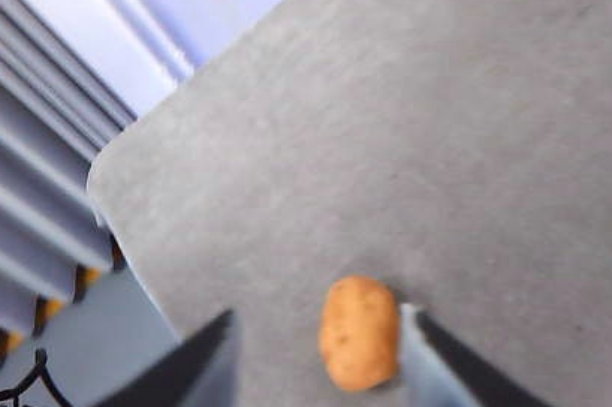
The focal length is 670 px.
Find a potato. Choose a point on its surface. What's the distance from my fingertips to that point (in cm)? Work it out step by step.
Where the fingertips would meet: at (328, 323), depth ≈ 13.4 cm
Potato: at (361, 332), depth ≈ 50.2 cm
Ahead = object depth − fingertip depth = 50.2 − 13.4 = 36.8 cm
Right of the fingertips ≈ 2.4 cm
Down from the fingertips ≈ 7.8 cm
Straight-line distance = √(ahead² + right² + down²) = √(36.8² + 2.4² + 7.8²) = 37.7 cm
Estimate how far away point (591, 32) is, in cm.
63.9
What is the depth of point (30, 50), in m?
1.499
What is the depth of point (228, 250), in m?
0.671
